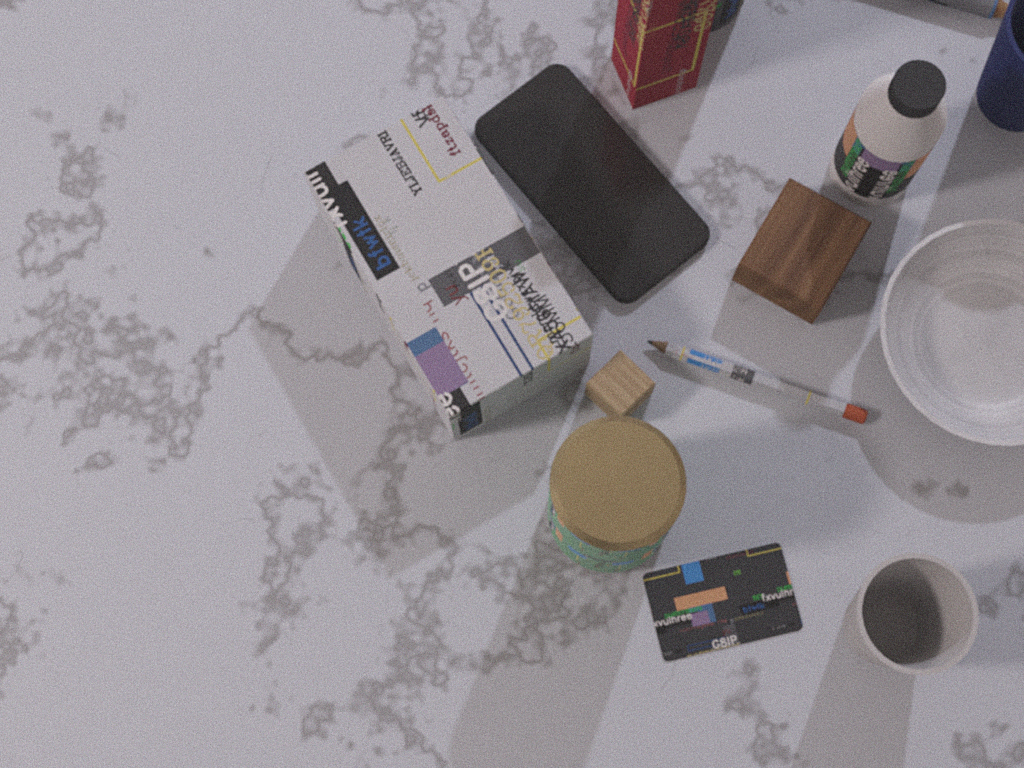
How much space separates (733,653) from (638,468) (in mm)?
156

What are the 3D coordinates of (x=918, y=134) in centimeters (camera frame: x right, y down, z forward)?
(23.3, -14.3, 85.9)

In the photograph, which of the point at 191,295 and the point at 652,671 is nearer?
the point at 652,671

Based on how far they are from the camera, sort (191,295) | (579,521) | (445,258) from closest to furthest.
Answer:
(579,521), (445,258), (191,295)

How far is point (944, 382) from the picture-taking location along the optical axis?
3.028ft

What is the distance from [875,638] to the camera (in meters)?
0.89

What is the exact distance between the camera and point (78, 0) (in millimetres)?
996

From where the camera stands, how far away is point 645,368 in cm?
93.2

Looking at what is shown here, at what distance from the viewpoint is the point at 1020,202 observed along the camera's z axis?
3.131 ft

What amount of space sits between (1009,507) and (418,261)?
0.39 meters

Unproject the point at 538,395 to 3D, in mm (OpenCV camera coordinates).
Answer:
(16, 7, 928)

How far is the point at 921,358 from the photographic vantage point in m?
0.93

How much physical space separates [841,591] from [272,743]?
350 mm

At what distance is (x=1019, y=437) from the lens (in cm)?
89.0

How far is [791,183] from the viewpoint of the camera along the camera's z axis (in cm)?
92.4

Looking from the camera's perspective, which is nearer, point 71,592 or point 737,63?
point 71,592

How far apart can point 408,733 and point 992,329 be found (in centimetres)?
43.5
